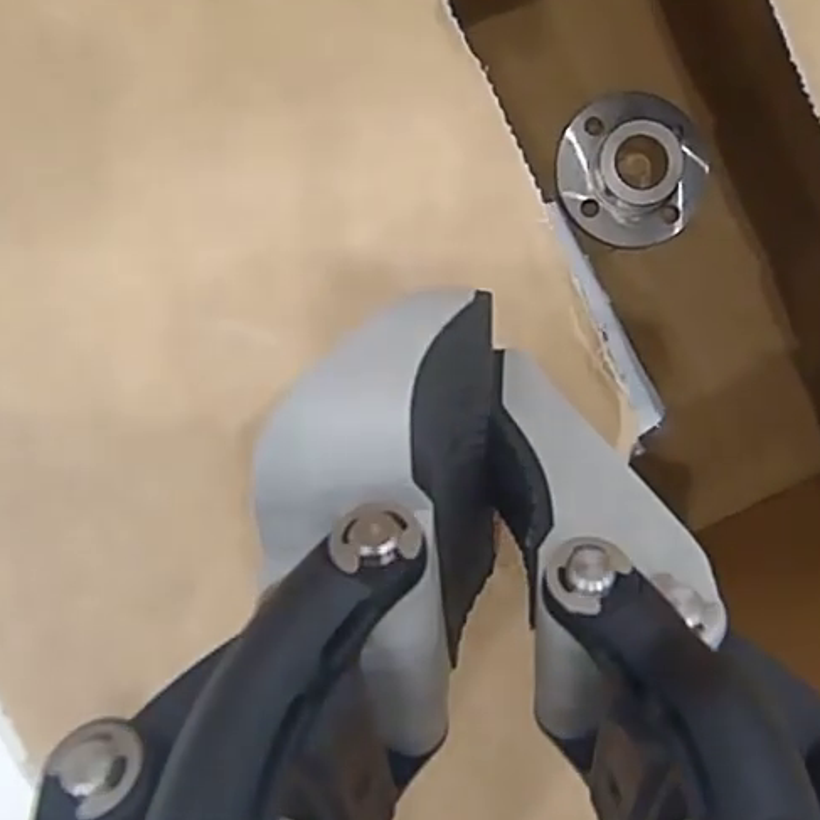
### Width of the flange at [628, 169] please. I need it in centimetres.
5.8 cm

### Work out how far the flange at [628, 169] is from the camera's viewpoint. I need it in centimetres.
29.4 cm

